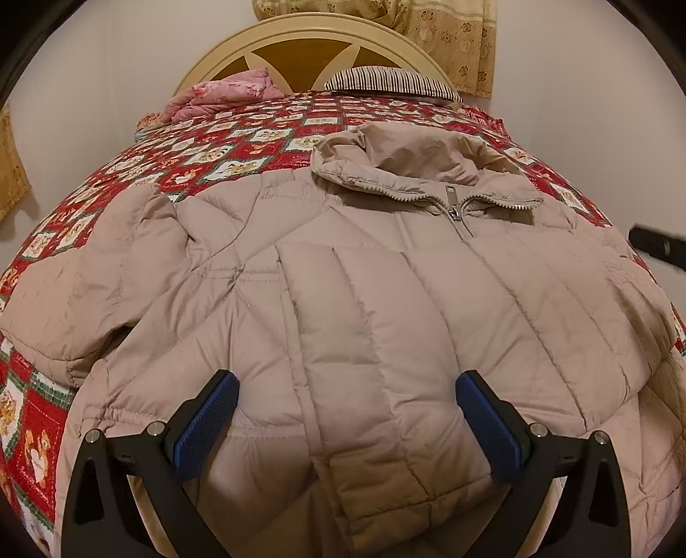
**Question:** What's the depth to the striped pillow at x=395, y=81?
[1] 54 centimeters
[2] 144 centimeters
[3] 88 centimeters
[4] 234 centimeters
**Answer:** 3

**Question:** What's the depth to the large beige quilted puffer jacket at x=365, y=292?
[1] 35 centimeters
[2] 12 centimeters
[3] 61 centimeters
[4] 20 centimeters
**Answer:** 2

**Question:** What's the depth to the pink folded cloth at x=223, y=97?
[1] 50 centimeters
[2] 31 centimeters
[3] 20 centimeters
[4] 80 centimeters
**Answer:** 4

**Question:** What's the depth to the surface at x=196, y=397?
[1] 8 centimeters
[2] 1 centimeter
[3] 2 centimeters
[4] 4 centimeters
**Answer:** 1

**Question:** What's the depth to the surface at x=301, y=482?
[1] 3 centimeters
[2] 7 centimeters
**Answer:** 2

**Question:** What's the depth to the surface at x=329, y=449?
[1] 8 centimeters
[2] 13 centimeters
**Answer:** 1

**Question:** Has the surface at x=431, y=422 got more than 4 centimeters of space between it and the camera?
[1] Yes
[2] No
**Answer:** 1

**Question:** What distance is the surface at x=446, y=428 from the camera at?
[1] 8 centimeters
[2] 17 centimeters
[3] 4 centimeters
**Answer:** 1

